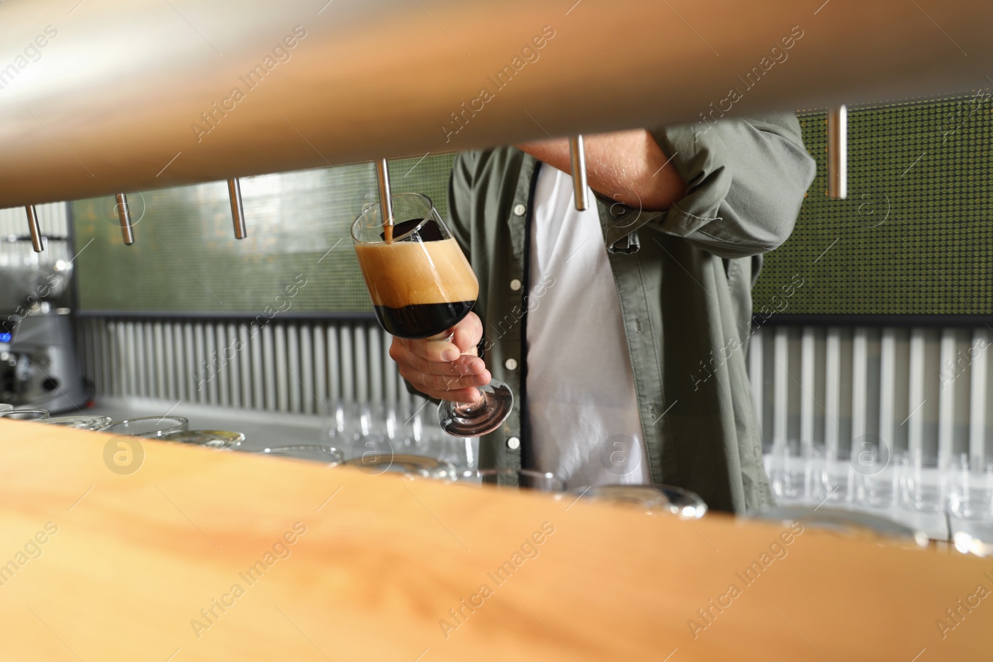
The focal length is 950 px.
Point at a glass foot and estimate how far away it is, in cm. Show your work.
Position in the image: (478, 412)
Edge pixels: (441, 427), (512, 396)
Size in the image = sqrt((512 - 441)^2 + (427 - 396)^2) = 77 px
Real size ≈ 6.5 cm
Distance from the camera = focal length * real size / size in the image = 950 * 6.5 / 77 = 80.2 cm
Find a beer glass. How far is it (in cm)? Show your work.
Position in the image: (425, 295)
Edge pixels: (377, 203), (486, 432)
Size in the image = sqrt((486 - 377)^2 + (432 - 203)^2) = 254 px
Real size ≈ 17.4 cm
Distance from the camera = focal length * real size / size in the image = 950 * 17.4 / 254 = 65.1 cm
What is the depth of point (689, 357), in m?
1.030
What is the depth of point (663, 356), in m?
1.043
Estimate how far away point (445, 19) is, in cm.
32.2
